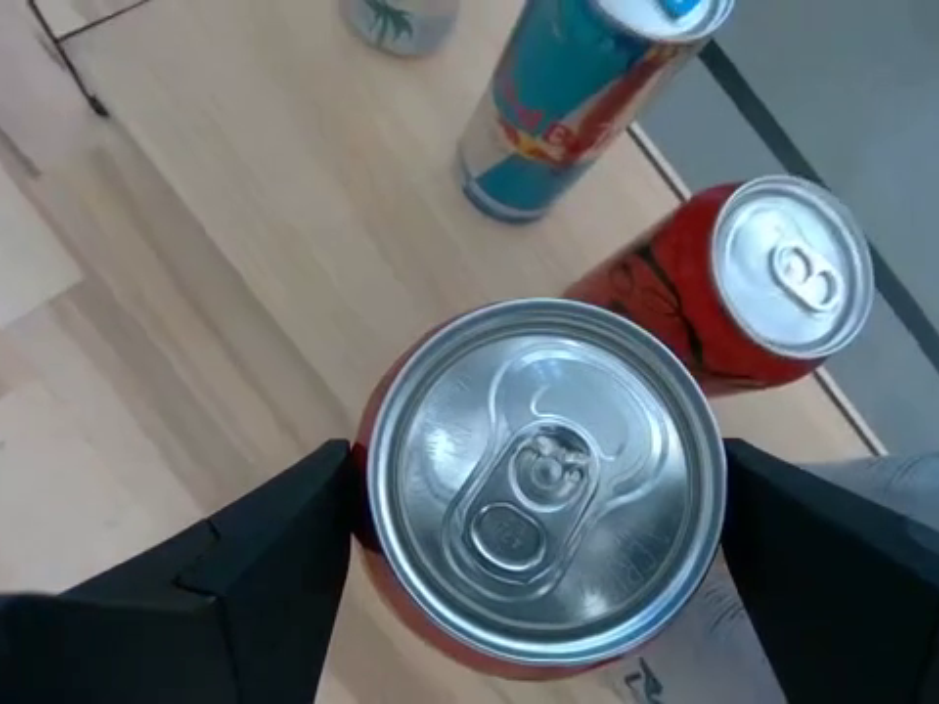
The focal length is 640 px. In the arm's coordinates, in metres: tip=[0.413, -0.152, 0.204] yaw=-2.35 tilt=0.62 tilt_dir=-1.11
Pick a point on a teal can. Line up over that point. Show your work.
Teal can: at (576, 98)
Going straight down, the gripper lands at: (542, 463)
Error right in the picture ≈ 0.033 m
Error up in the picture ≈ 0.117 m
Picture right, in the arm's axes = (cos(yaw), sin(yaw)) = (cos(-2.35), sin(-2.35)) = (-0.703, -0.711)
Picture up, in the arm's axes = (-sin(yaw), cos(yaw)) = (0.711, -0.703)
Move = error right · picture right + error up · picture up = 0.033 · (-0.703, -0.711) + 0.117 · (0.711, -0.703) = (0.060, -0.106) m
New position = tip + move = (0.413, -0.152) + (0.060, -0.106) = (0.473, -0.258) m
Length of the move = √(0.060² + (-0.106)²) = 0.122 m
Lined up already (within 0.02 m)? 0.122 ≥ 0.02, so no
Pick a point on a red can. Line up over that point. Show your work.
Red can: at (544, 491)
Going straight down, the gripper lands at: (542, 463)
Error right in the picture ≈ -0.003 m
Error up in the picture ≈ -0.004 m
Picture right, in the arm's axes = (cos(yaw), sin(yaw)) = (cos(-2.35), sin(-2.35)) = (-0.703, -0.711)
Picture up, in the arm's axes = (-sin(yaw), cos(yaw)) = (0.711, -0.703)
Move = error right · picture right + error up · picture up = -0.003 · (-0.703, -0.711) + (-0.004) · (0.711, -0.703) = (-0.001, 0.005) m
New position = tip + move = (0.413, -0.152) + (-0.001, 0.005) = (0.412, -0.147) m
Length of the move = √((-0.001)² + 0.005²) = 0.005 m
Lined up already (within 0.02 m)? 0.005 < 0.02, so yes
